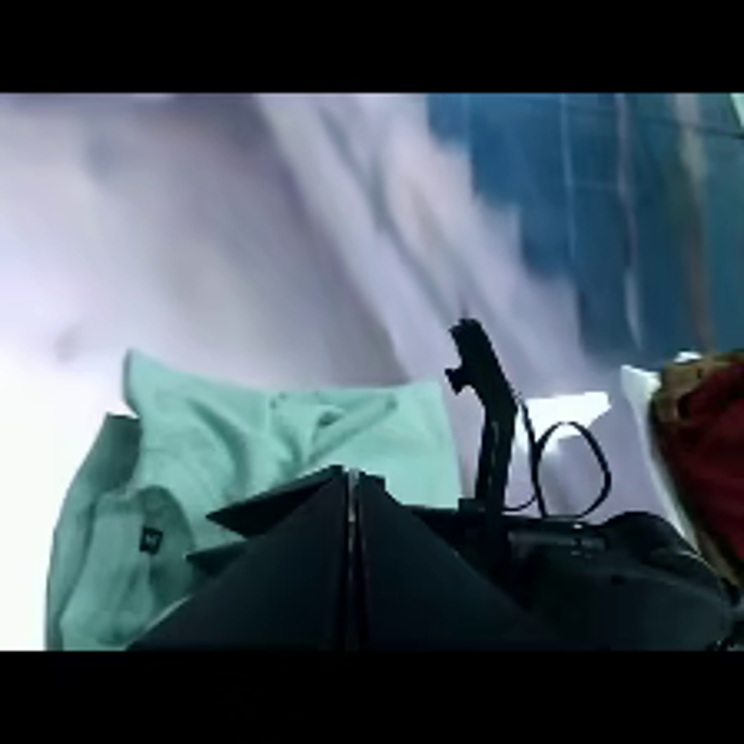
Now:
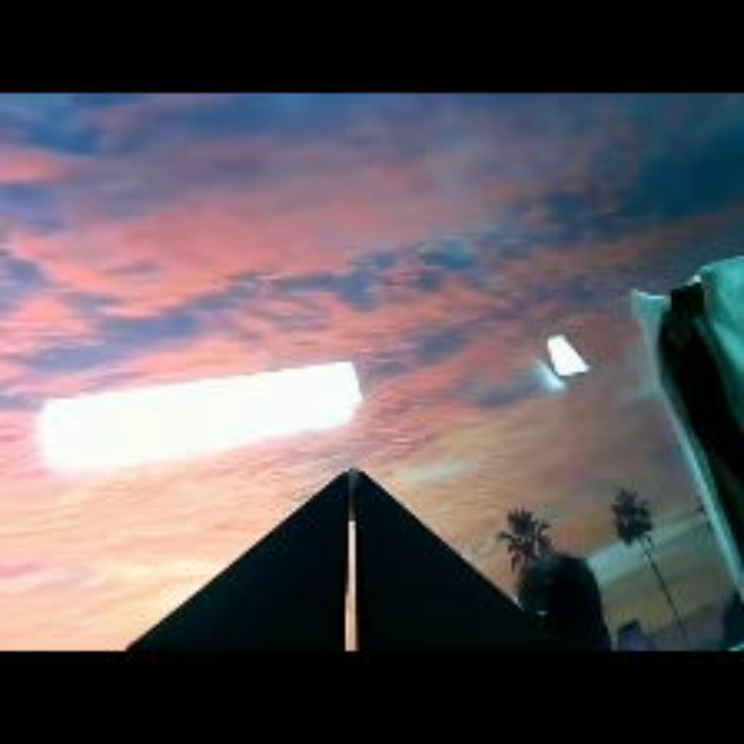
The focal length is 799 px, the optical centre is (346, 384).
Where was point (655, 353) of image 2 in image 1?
[646, 429]
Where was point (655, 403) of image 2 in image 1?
[645, 478]
